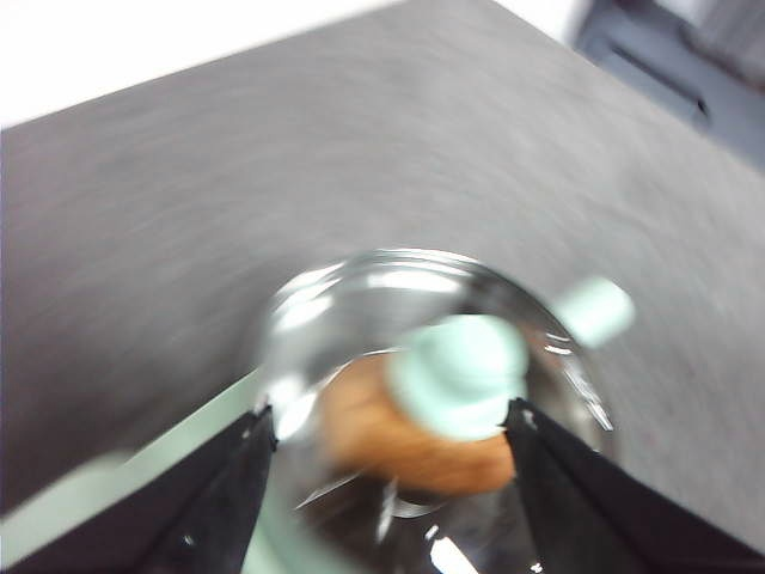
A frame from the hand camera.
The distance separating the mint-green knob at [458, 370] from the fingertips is 2.7 in.
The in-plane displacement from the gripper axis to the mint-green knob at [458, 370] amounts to 0.9 in right and 0.9 in down.
